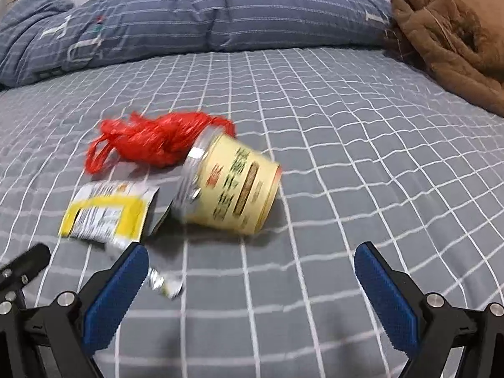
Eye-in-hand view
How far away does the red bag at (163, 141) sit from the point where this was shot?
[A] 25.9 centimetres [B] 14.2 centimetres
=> A
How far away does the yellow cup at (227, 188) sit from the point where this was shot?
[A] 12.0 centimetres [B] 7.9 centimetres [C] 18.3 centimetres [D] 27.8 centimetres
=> C
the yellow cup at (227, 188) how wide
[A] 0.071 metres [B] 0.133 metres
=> A
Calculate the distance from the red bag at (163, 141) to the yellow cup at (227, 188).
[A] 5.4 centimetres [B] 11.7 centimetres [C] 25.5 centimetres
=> B
